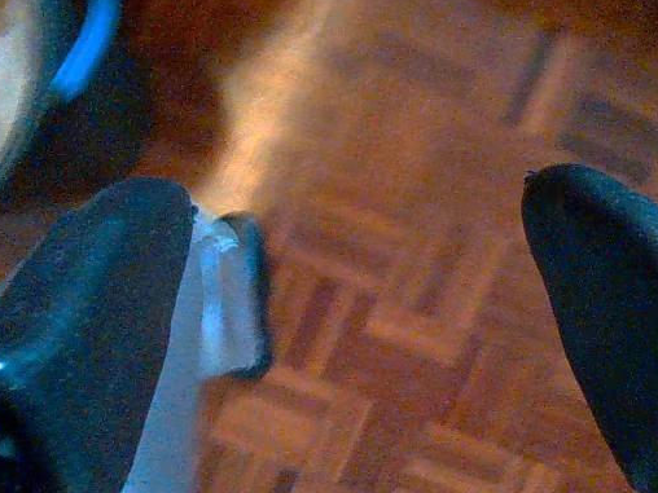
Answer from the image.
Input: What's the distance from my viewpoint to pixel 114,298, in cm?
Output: 6.7 centimeters
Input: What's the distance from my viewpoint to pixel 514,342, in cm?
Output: 63.4 centimeters
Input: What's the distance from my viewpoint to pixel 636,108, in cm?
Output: 61.1 centimeters
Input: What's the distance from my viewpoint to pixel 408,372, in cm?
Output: 64.7 centimeters
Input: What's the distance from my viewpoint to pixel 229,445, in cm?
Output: 66.1 centimeters
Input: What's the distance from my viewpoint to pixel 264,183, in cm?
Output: 62.0 centimeters
